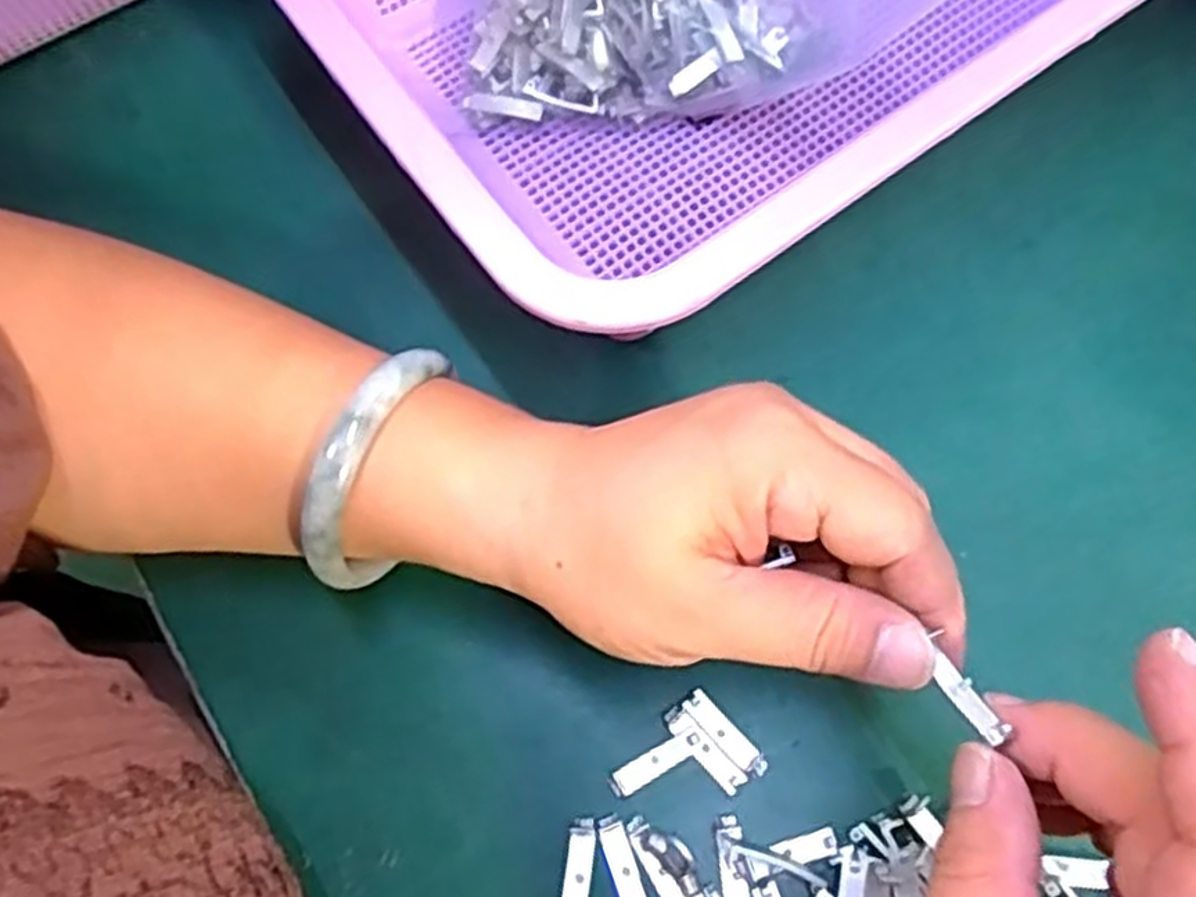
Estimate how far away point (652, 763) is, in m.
0.270
